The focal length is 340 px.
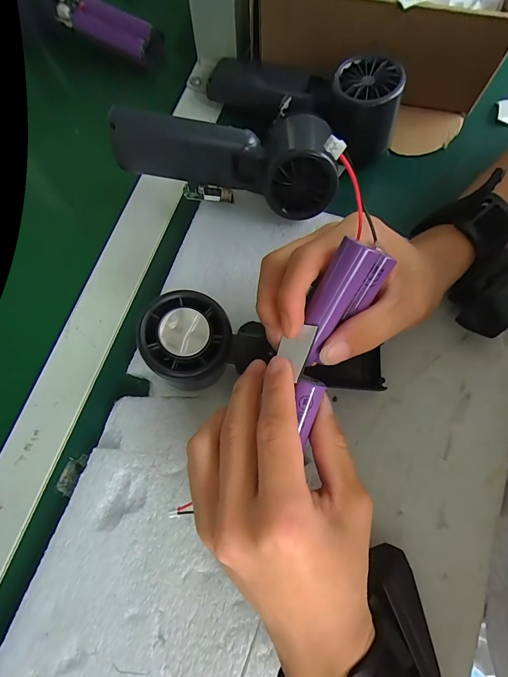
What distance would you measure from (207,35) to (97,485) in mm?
382

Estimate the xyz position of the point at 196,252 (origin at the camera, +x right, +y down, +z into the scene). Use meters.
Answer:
(-0.046, -0.066, 0.282)

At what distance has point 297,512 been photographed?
0.409 feet

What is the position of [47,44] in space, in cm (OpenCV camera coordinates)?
(-20.5, -28.8, 37.5)

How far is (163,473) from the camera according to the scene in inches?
9.01

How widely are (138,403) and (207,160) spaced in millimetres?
186

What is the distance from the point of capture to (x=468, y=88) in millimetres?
339

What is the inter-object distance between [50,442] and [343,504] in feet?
0.704

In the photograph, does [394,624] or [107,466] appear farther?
[107,466]

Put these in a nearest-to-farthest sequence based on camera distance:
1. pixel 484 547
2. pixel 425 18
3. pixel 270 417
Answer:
pixel 270 417 → pixel 484 547 → pixel 425 18

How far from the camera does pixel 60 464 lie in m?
0.240

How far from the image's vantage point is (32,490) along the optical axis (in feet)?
0.773

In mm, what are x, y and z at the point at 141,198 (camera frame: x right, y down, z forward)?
(-90, -109, 289)

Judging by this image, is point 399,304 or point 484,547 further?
point 484,547

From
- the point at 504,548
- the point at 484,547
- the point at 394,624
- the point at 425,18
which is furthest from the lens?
the point at 425,18

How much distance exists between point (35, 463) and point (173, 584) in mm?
131

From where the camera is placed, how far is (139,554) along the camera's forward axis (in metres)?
0.211

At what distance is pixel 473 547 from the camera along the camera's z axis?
0.695 feet

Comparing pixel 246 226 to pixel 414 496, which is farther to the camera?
pixel 246 226

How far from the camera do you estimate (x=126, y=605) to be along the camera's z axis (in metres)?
0.201

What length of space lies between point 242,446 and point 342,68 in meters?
0.289

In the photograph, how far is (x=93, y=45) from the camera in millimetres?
356

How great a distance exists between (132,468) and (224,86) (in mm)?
330
